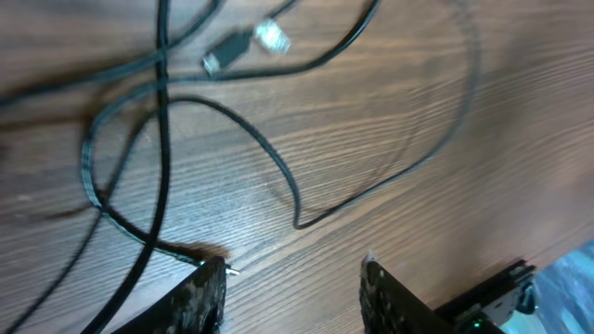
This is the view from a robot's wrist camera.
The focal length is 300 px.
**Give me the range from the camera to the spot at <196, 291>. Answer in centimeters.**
7.0

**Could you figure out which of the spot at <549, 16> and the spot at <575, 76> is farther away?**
spot at <575, 76>

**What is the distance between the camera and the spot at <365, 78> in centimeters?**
21.4

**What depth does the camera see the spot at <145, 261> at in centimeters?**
19.2

